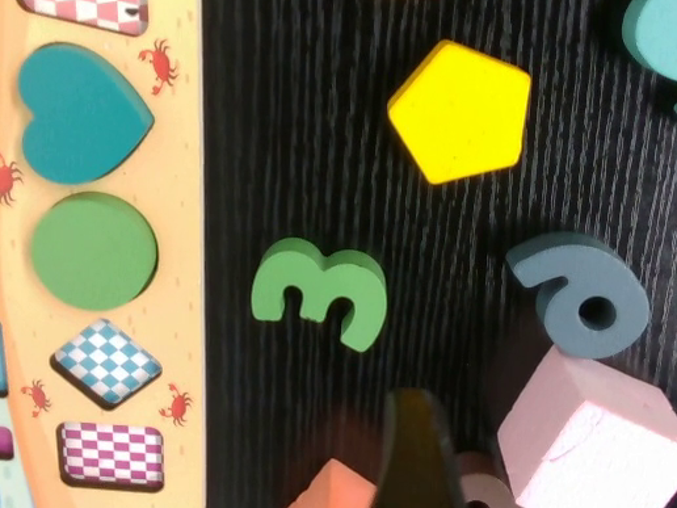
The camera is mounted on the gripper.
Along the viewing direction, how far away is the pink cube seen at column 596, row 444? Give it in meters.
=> Around 0.201 m.
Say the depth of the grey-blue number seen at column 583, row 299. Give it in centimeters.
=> About 21.1 cm from the camera.
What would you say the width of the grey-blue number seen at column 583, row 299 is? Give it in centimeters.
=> My estimate is 2.6 cm.
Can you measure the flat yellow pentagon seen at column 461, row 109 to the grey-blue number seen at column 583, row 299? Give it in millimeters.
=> Looks like 61 mm.
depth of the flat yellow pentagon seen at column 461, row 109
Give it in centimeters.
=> 19.8 cm, roughly.
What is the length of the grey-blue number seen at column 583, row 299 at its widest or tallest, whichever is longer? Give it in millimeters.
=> About 36 mm, I think.
